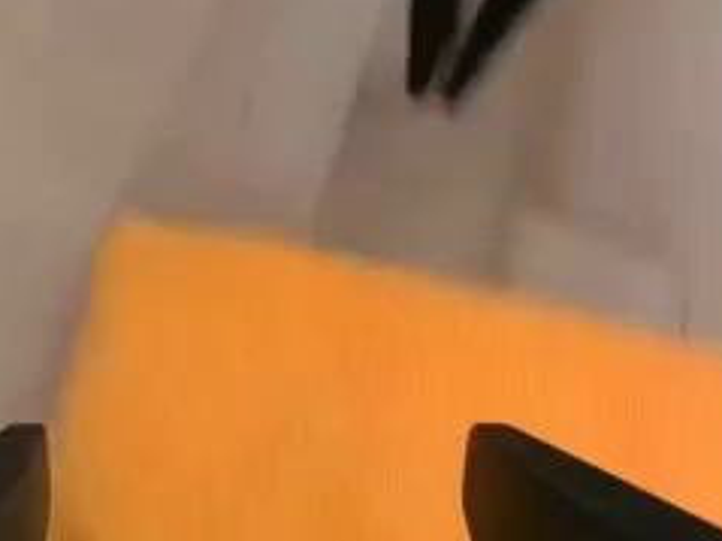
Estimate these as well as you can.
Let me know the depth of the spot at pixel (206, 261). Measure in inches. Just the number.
7.6
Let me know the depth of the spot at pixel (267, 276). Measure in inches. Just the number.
7.6
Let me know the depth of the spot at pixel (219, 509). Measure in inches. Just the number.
6.3
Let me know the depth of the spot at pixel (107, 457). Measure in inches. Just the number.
6.2
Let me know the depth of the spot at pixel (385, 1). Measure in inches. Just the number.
11.6
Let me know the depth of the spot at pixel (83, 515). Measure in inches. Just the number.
6.0
